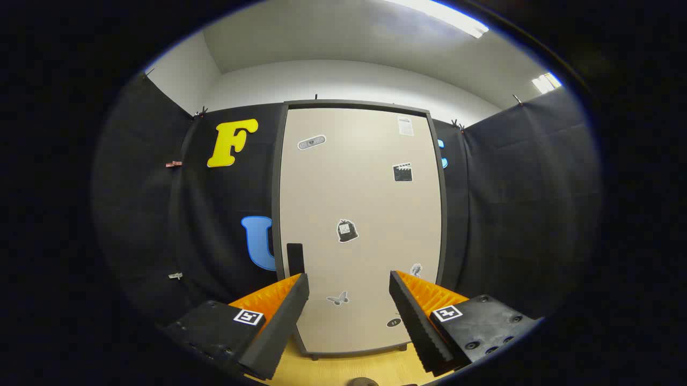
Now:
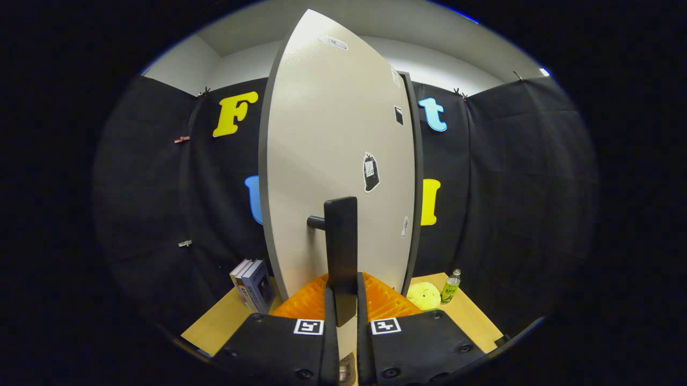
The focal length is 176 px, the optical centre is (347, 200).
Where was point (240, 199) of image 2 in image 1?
[235, 238]
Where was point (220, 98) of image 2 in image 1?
[217, 122]
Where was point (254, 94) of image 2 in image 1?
[254, 122]
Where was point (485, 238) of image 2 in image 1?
[484, 268]
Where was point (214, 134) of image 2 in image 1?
[209, 163]
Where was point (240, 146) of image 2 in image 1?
[236, 181]
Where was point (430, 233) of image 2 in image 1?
hidden
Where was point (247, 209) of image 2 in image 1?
[244, 249]
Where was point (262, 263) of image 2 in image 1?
hidden
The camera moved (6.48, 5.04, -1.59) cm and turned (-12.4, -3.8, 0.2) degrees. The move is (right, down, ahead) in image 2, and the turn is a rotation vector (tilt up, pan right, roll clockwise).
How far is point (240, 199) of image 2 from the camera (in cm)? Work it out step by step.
Same point in image 1: (235, 238)
Lens distortion: too large to triangulate
Estimated depth: about 75.0 cm
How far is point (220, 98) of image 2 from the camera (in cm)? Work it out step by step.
Same point in image 1: (217, 122)
Lens distortion: too large to triangulate
Estimated depth: about 63.6 cm
